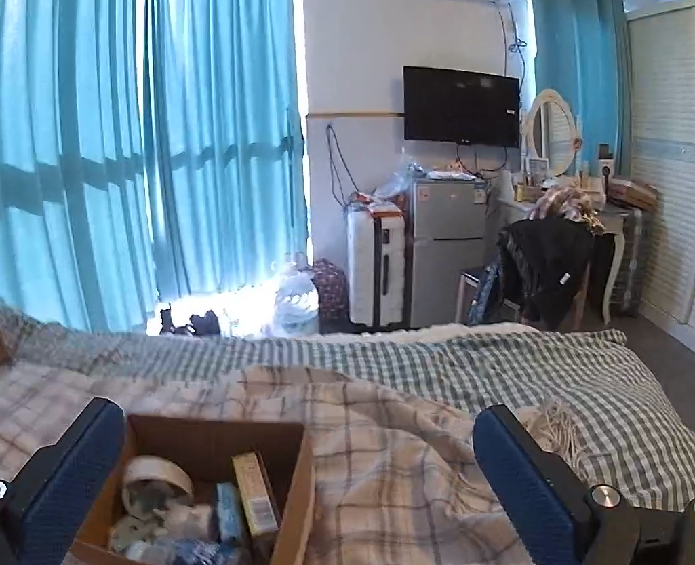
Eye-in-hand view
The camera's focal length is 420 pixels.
> Using depth, how far is point (418, 376) from point (173, 197)?
About 219.7 centimetres
> ok so point (474, 250) and point (386, 538), which one is further away from the camera in this shot
Point (474, 250)
> Need to know how much deeper point (418, 376) is than point (573, 494).
About 58.2 centimetres
> Of point (618, 264) and point (521, 341), which sits deeper in the scene?
Point (618, 264)
> Need depth of point (173, 197) from the camera.
About 238.1 centimetres
> What distance separates point (474, 250) from point (521, 341)?
About 152.0 centimetres
